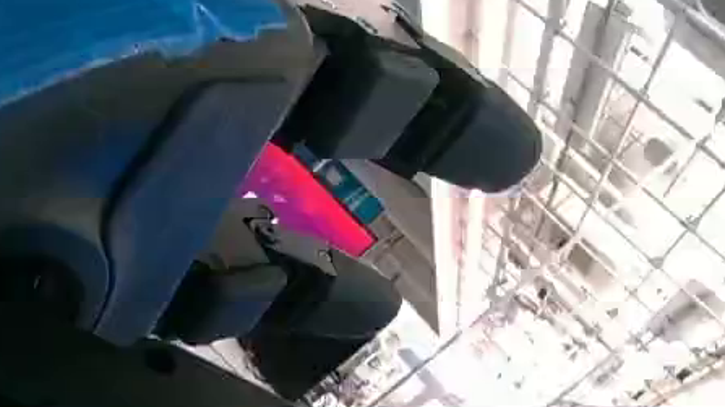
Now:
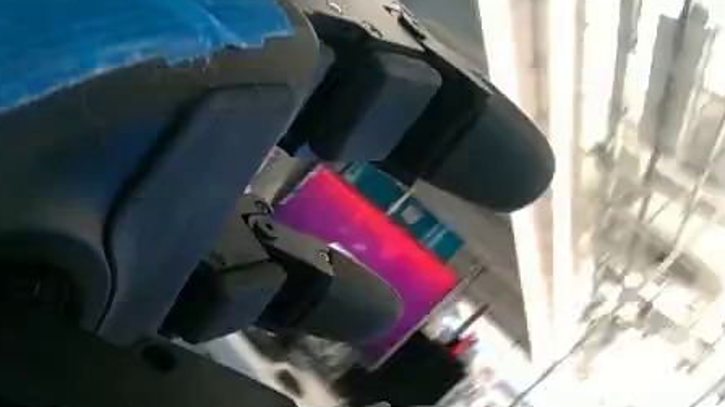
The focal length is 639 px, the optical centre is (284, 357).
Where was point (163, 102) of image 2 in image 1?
on the gripper
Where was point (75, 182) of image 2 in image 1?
on the gripper
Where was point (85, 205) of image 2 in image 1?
on the gripper
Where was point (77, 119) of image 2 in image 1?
on the gripper
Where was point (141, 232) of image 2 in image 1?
on the gripper
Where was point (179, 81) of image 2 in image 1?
on the gripper
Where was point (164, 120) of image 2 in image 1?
on the gripper
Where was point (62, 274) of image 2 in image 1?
on the gripper
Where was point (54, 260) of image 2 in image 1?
on the gripper
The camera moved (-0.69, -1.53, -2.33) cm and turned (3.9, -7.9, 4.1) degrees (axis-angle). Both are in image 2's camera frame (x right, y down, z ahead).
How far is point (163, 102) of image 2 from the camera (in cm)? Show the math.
In image 1: it moves with the camera, so can't triangulate
Estimated depth ≈ 6.1 cm
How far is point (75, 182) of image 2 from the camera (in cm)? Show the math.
In image 1: it moves with the camera, so can't triangulate
Estimated depth ≈ 6.1 cm
